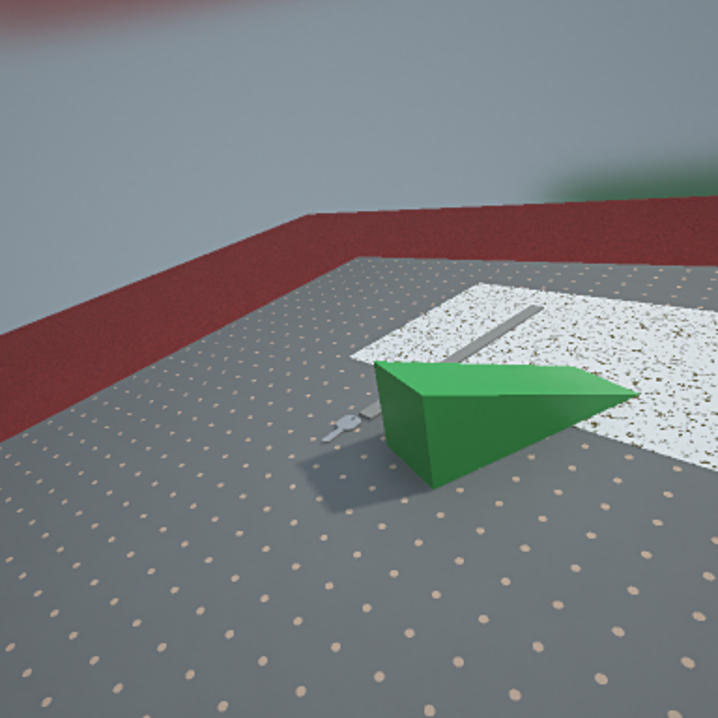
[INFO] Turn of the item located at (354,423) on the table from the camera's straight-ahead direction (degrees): 45
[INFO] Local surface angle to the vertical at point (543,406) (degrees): 0
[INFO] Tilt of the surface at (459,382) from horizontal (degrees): 21
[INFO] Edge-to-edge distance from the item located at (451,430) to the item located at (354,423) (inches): 1.6
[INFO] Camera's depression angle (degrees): 26
